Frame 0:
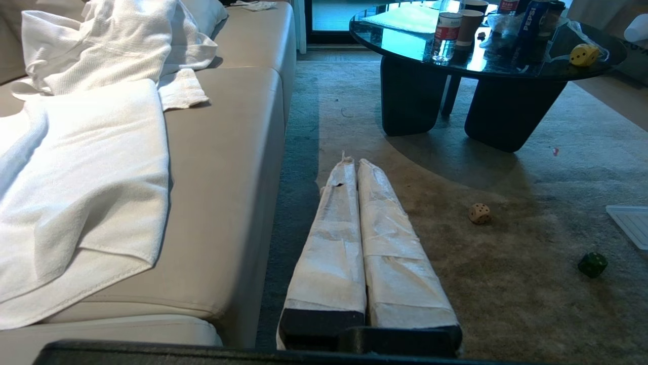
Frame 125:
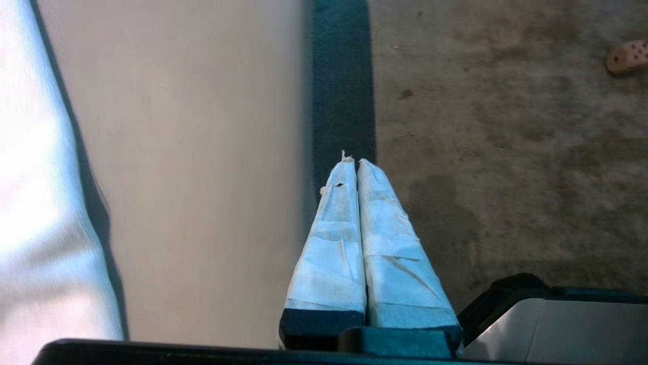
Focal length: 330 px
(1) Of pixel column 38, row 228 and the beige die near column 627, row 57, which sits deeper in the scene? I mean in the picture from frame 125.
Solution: beige die near column 627, row 57
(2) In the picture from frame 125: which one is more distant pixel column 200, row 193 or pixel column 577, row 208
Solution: pixel column 577, row 208
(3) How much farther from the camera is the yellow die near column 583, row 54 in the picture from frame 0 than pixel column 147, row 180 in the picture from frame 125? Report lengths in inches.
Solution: 27.9
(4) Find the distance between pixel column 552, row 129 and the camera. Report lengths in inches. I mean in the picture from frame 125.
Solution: 26.8
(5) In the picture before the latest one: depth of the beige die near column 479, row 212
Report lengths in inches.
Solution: 41.3
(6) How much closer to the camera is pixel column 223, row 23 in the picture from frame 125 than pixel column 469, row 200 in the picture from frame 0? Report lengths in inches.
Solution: 36.0
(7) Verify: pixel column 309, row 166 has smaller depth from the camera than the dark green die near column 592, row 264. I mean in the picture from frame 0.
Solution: no
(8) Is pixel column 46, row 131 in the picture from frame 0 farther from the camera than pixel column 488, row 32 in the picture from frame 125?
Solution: no
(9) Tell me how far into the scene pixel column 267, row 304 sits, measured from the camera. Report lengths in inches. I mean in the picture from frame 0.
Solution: 33.1
